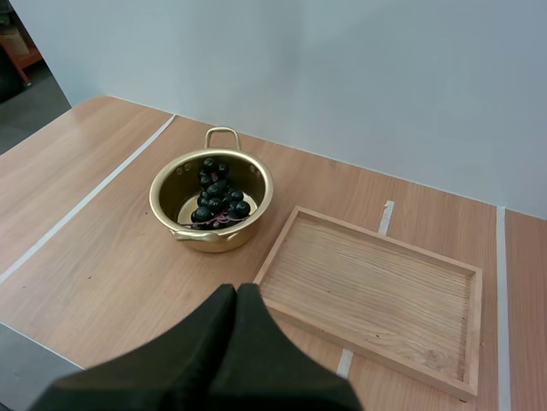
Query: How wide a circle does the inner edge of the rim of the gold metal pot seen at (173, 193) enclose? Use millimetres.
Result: 155
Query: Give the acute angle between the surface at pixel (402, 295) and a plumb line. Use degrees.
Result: 90
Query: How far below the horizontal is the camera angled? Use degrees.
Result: 49
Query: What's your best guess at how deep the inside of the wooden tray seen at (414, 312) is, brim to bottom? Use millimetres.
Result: 16
